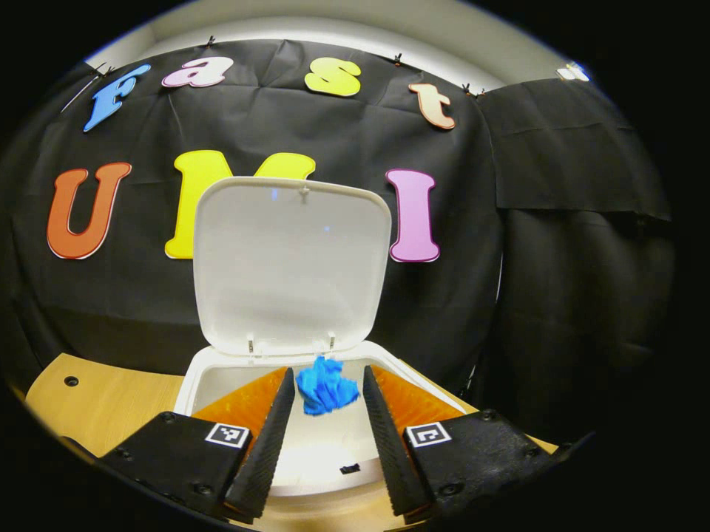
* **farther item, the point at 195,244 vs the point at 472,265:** point at 472,265
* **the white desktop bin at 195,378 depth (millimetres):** 148
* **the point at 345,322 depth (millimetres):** 252
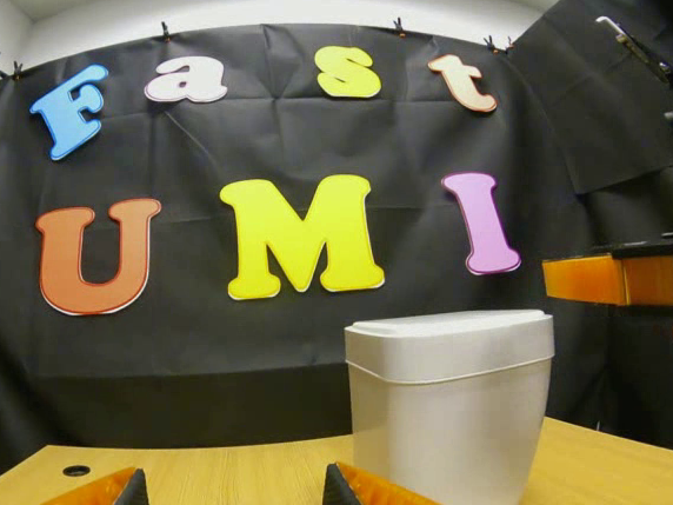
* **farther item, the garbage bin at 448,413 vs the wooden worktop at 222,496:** wooden worktop
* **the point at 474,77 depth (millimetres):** 1054
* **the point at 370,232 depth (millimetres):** 843
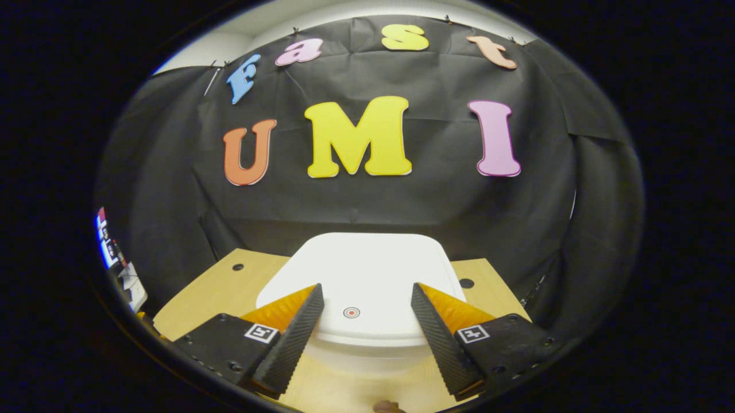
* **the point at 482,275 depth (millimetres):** 523
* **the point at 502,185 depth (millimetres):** 482
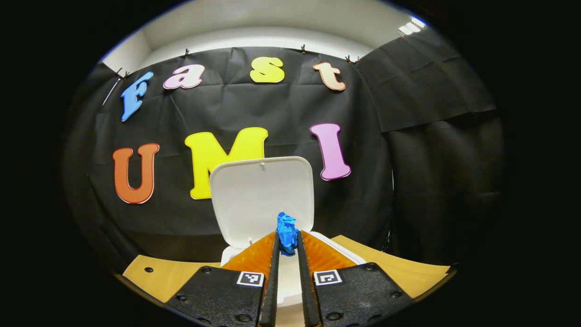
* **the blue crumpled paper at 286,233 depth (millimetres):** 130
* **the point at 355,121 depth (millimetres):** 737
